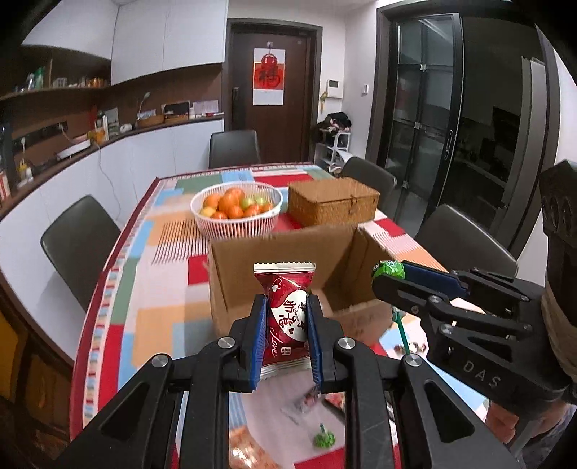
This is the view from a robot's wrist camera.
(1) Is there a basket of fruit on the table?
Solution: Yes, there is.
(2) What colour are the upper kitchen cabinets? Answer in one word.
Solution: White
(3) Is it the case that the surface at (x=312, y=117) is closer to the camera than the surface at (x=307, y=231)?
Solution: no
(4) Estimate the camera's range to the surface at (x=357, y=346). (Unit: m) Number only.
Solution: 0.077
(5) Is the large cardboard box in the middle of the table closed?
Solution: No, it's open.
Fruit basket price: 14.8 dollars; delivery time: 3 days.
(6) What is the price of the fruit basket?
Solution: The fruit basket costs 14.8 dollars.
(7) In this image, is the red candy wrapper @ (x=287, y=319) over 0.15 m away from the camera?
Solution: no
